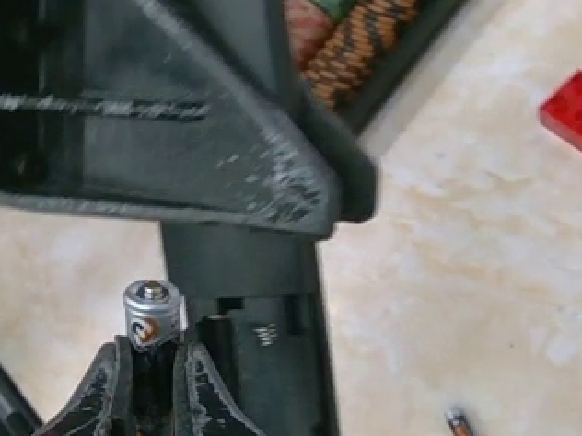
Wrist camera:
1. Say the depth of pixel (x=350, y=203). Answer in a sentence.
It's 17.8 cm away.
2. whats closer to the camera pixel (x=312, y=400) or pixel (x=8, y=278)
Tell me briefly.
Pixel (x=312, y=400), by the look of it.
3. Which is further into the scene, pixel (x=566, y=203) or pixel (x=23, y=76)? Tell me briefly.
Probably pixel (x=566, y=203).
